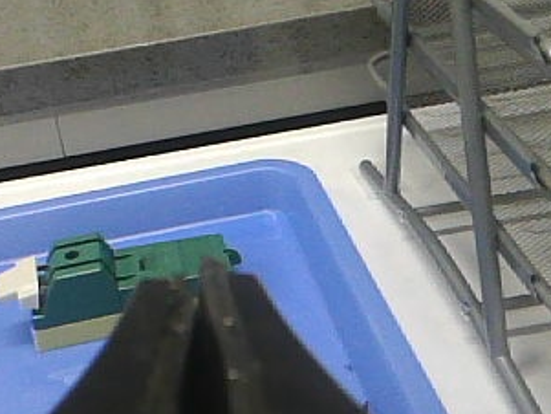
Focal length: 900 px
I want to know how far point 484,402 is from the camera. Measure in millimetres. Just the number.

470

Tell me the distance from the viewpoint to point 356,374. Measure in millimetres. Just the number.

483

Which is nearer to us in this shot, point 301,185 or point 229,65?

point 301,185

What's the z-distance of point 189,70 from the camera in millimetres? Just the number.

695

Give me the depth of point 211,279. Measure in millimetres. Just the number.

108

Kindly provide the distance between point 356,374 and point 211,279. Measure in millimetres. Just the number.

387

